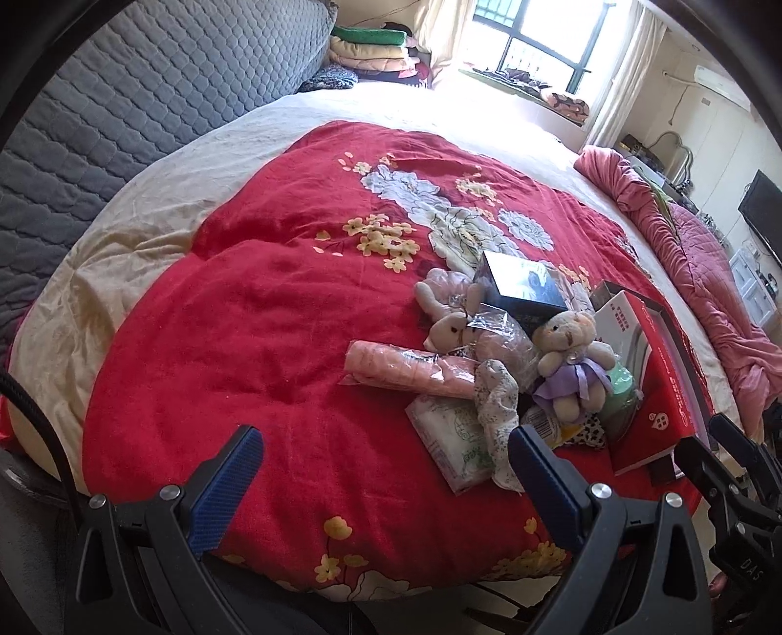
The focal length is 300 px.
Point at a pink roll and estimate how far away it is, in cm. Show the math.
Location: (406, 369)
Opposite edges: (344, 359), (473, 380)
Span in the image = √((473 - 344)² + (380 - 359)²) = 131 px
Real span ≈ 9.3 cm
Depth = focal length · real span / span in the image = 300 · 9.3 / 131 = 21.3 cm
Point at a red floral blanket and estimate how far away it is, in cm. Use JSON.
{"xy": [254, 313], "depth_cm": 23.7}
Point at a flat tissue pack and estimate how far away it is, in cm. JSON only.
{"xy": [452, 437], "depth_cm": 19.0}
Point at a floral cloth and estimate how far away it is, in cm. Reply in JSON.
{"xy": [496, 406], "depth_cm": 17.2}
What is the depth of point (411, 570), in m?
0.167
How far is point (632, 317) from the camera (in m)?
0.234
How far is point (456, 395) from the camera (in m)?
0.201
